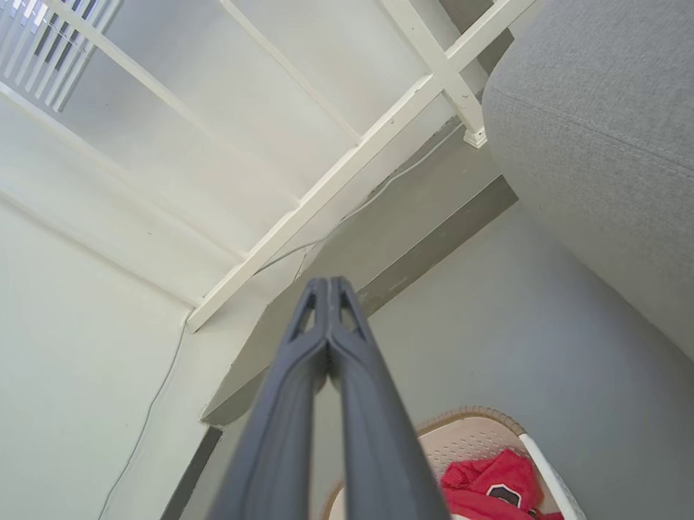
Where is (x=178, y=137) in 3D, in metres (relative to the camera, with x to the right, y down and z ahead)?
(-0.439, -0.320, 0.888)

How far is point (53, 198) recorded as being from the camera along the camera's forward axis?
29.29 inches

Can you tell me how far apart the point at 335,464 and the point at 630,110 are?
2.159 ft

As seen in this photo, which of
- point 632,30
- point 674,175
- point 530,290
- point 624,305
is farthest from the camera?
point 530,290

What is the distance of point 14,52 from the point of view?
69.2cm

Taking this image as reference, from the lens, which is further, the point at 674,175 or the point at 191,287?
the point at 191,287

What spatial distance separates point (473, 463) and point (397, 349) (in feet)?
0.95

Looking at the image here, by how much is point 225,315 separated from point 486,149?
77.9 cm

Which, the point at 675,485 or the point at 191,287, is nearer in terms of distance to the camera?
the point at 675,485

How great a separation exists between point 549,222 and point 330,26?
2.294ft

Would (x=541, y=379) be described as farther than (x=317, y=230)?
No

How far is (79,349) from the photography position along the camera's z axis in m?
0.77

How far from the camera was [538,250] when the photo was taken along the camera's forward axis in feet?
1.99

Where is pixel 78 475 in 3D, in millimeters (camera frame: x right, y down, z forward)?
(-626, 506, 755)

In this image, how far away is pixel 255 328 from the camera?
103.8 cm

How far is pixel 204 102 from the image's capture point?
85.4 centimetres

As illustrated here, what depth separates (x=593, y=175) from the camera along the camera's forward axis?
0.26m

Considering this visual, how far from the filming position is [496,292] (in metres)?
0.62

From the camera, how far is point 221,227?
1012mm

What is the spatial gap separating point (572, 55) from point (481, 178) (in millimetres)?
415

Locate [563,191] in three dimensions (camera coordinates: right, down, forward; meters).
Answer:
(0.180, -0.057, 0.309)

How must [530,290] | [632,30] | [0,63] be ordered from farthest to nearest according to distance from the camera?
[0,63]
[530,290]
[632,30]

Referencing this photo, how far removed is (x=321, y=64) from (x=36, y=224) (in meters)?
0.76
